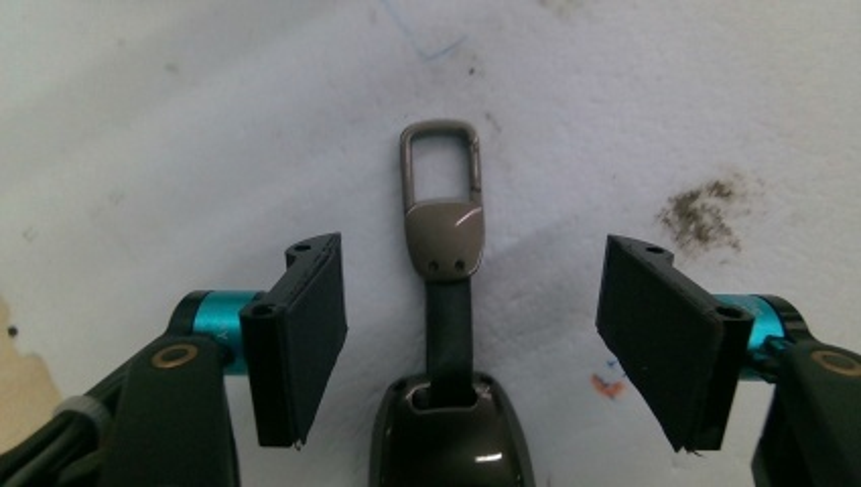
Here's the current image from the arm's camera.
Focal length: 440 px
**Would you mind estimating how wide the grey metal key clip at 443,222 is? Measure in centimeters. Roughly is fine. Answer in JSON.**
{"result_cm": 2}

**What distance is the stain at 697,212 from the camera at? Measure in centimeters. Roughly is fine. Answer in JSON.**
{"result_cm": 12}

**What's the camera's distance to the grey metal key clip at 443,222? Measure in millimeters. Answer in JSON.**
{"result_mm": 116}

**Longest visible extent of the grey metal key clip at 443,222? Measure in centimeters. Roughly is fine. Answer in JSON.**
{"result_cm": 4}

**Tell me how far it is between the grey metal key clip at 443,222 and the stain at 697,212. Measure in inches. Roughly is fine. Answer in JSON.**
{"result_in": 3}

